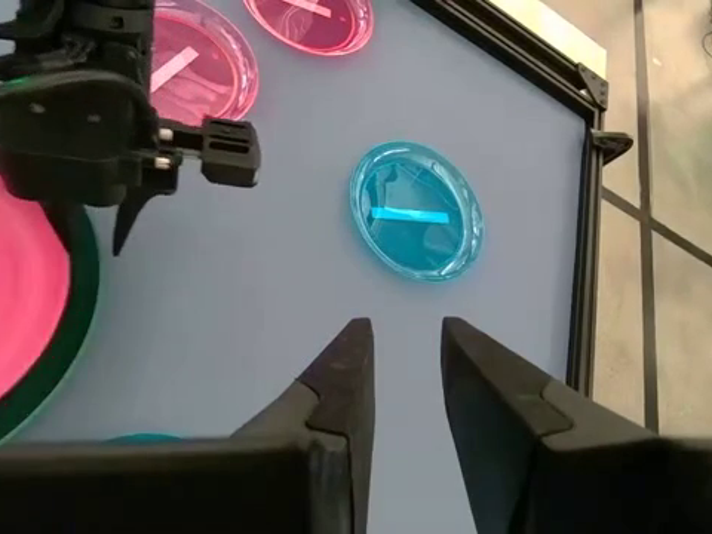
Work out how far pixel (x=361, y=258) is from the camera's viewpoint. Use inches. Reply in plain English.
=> From where the picture was taken, pixel (x=361, y=258) is about 18.2 inches away.
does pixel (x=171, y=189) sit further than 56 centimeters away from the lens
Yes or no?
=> No.
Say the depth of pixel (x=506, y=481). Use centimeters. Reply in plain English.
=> In this image, the depth of pixel (x=506, y=481) is roughly 7.1 centimeters.
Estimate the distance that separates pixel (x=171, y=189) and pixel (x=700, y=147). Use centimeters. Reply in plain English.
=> Pixel (x=700, y=147) lies at a distance from pixel (x=171, y=189) of about 344.1 centimeters.
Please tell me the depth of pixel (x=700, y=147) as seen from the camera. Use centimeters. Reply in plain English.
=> The z-distance from the camera to pixel (x=700, y=147) is 286.9 centimeters.
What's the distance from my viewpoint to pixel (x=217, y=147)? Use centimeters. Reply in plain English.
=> Pixel (x=217, y=147) sits 26.9 centimeters from the camera.
